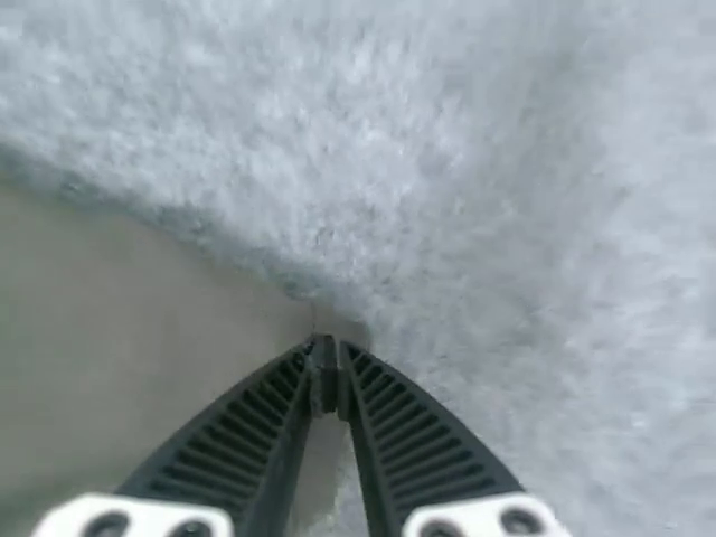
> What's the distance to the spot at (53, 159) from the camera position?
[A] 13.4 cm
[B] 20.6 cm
A
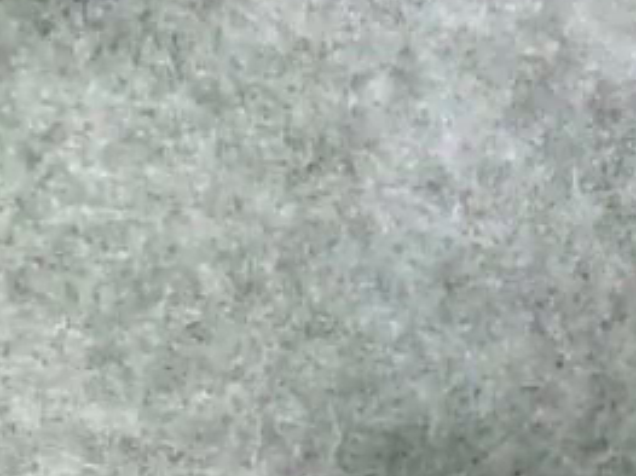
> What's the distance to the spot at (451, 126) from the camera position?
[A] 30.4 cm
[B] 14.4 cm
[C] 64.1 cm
B
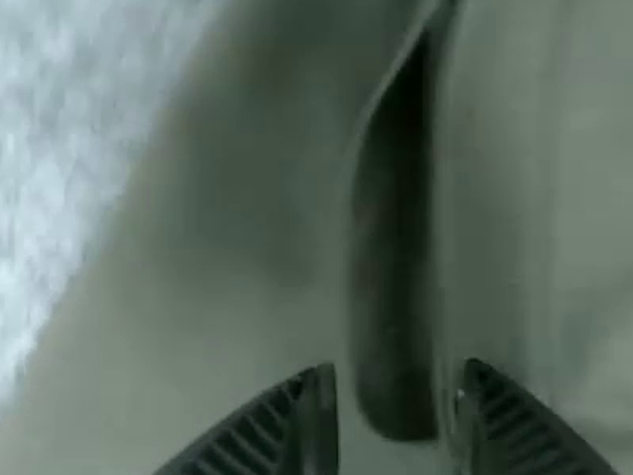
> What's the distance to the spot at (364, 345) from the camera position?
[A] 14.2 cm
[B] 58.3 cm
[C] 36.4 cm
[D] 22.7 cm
A
